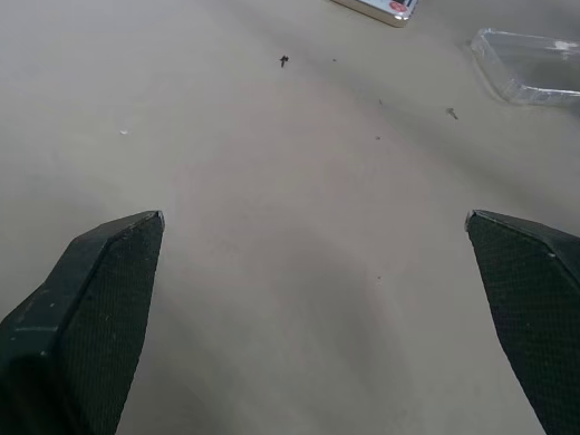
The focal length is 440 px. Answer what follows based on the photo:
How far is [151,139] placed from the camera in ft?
0.564

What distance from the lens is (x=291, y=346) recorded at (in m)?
0.134

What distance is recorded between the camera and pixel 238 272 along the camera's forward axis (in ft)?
0.475

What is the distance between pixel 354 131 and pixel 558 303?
5.72 inches

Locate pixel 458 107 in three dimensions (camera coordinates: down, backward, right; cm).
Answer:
(-5.8, -23.0, 8.8)

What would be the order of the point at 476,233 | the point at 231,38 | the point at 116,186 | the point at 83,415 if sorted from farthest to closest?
the point at 231,38 > the point at 116,186 > the point at 476,233 > the point at 83,415

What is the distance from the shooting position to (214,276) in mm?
142

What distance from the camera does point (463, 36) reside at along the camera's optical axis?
0.279m

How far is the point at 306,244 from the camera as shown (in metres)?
0.157

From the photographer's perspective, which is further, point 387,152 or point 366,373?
point 387,152

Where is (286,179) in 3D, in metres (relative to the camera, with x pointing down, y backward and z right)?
(-0.015, -0.176, -0.002)

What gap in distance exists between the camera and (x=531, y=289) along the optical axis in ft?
0.253

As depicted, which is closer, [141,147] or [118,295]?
[118,295]

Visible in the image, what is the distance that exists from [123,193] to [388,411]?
0.364 ft

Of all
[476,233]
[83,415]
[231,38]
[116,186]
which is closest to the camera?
[83,415]

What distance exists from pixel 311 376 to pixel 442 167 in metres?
0.116

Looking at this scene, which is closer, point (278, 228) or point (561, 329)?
point (561, 329)

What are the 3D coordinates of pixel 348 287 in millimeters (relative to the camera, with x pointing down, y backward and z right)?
(23, -149, 20)

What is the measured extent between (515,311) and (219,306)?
84 millimetres

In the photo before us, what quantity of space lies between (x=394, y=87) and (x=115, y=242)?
0.628 ft

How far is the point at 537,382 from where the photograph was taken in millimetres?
76

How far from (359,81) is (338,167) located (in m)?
0.065

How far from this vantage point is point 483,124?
0.226 meters
